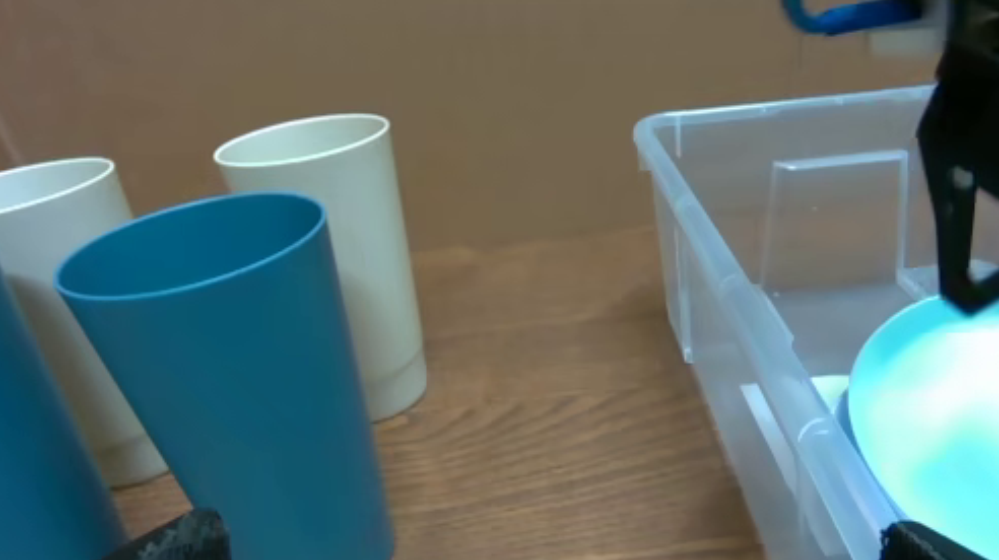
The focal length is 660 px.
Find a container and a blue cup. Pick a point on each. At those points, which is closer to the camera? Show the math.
Container: at (792, 205), depth ≈ 42.6 cm
Blue cup: at (197, 289), depth ≈ 19.9 cm
Compare the depths: 19.9 < 42.6
Closer to the camera: blue cup
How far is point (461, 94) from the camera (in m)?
0.552
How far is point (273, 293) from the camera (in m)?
0.214
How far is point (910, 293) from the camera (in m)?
0.452
